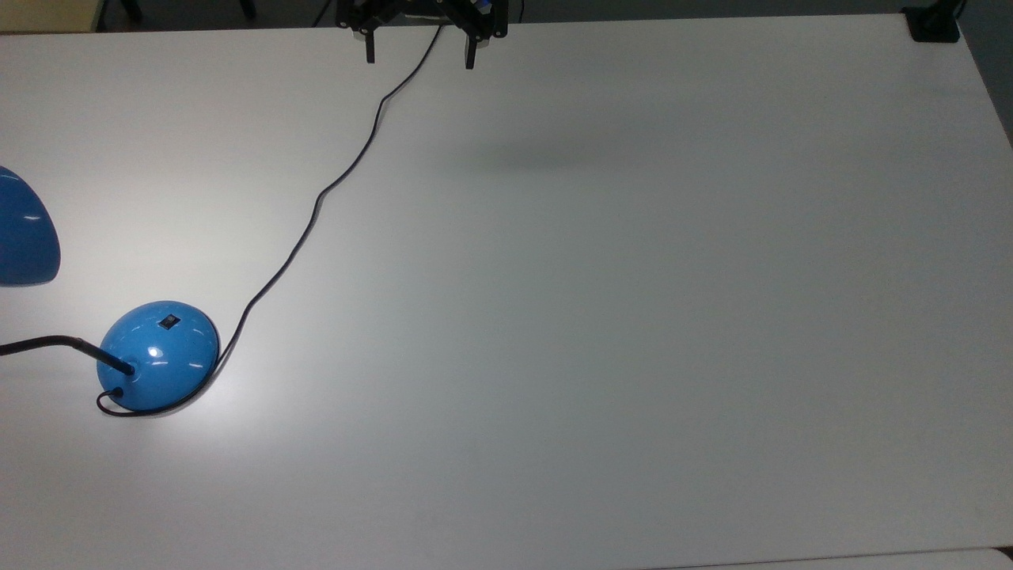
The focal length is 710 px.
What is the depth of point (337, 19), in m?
0.60
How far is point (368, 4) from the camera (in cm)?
61.7
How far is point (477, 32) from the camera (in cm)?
62.9
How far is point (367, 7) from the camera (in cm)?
62.0
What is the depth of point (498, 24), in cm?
62.2
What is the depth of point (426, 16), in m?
0.61
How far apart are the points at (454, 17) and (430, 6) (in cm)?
2.2
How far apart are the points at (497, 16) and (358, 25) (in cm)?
12.1
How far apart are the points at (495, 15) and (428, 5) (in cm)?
5.9
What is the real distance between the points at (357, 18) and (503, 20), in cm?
12.7
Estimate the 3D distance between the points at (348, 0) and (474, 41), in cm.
11.7
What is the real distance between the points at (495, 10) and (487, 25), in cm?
2.4
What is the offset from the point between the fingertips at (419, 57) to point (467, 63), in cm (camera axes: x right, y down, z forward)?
4.5, 0.7, -0.4
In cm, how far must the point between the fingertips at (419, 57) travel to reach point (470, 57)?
5.0
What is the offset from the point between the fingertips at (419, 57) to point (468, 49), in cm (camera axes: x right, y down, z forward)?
4.7, -0.2, -1.6
